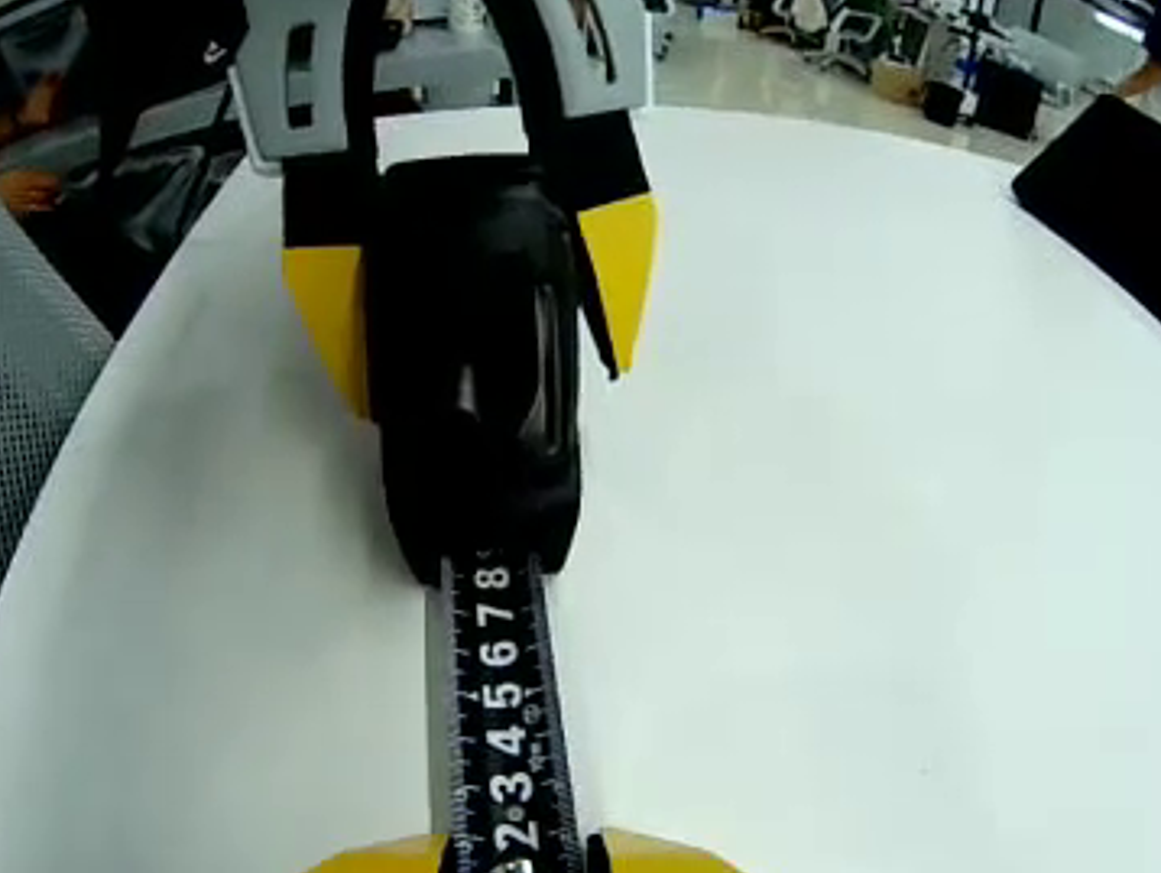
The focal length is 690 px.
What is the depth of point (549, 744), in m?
0.129
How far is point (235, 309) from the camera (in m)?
0.262
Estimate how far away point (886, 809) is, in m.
0.126
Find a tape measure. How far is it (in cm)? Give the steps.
Location: (510, 757)
Opposite edges: (452, 757), (565, 748)
Size in pixels = √((565 − 452)² + (757 − 748)²) = 113 px
True size ≈ 2.2 cm
Depth = focal length × true size ÷ size in pixels = 690 × 2.2 ÷ 113 = 13.4 cm
